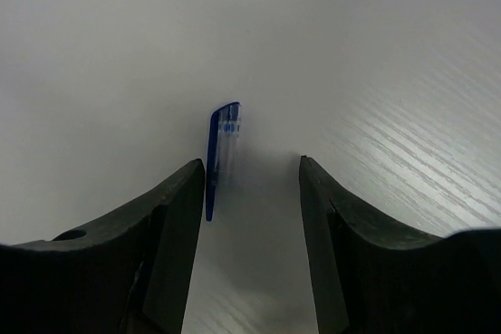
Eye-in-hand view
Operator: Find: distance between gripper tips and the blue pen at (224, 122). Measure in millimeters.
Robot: ~22 millimeters.
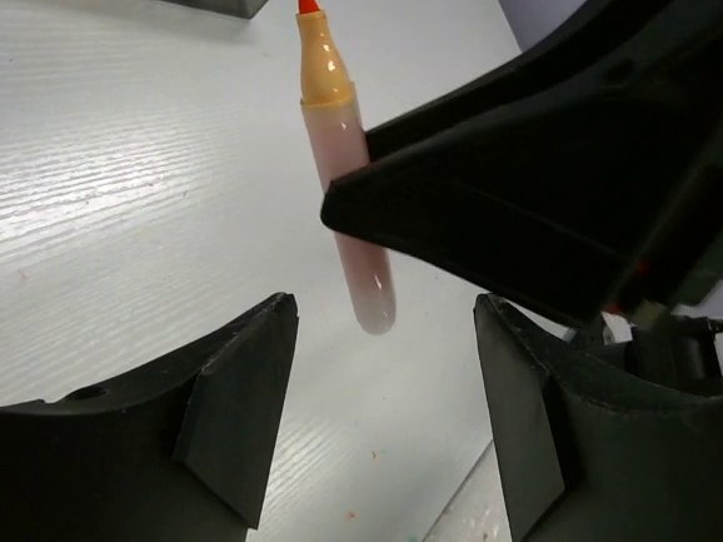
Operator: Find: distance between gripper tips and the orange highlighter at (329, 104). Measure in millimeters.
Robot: ~61 millimeters.
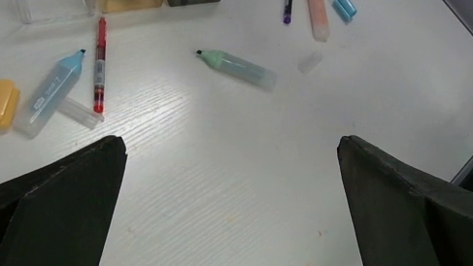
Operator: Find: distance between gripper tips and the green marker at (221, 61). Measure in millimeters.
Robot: ~310 millimeters.
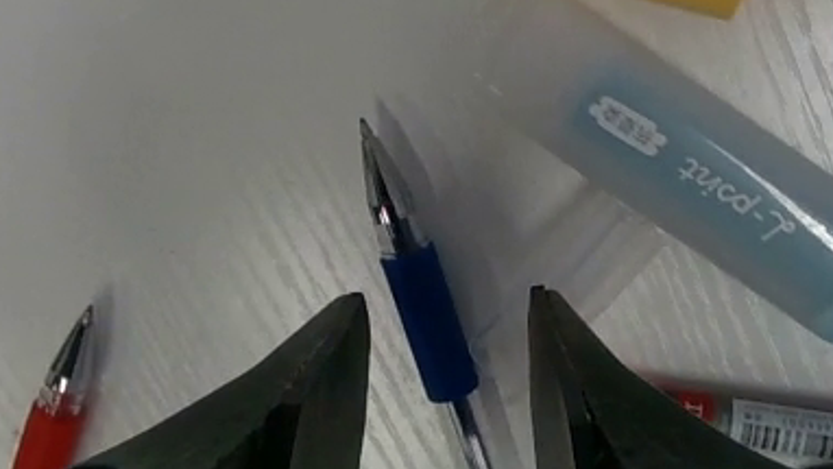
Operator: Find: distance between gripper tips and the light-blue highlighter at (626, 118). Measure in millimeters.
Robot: ~44 millimeters.
